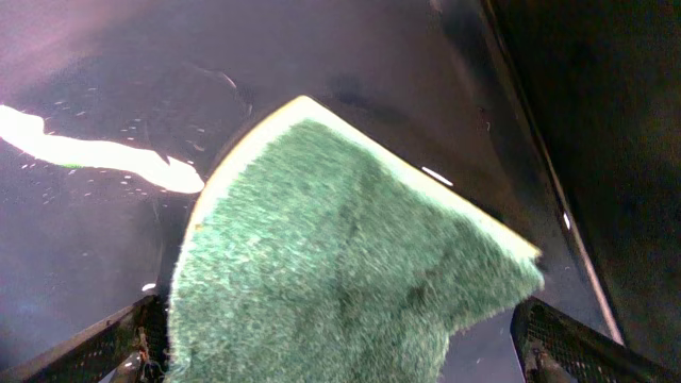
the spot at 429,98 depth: 9.1 cm
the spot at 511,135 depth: 9.5 cm
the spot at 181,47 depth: 8.2 cm
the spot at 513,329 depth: 9.4 cm
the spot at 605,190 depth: 8.5 cm
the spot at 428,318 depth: 9.4 cm
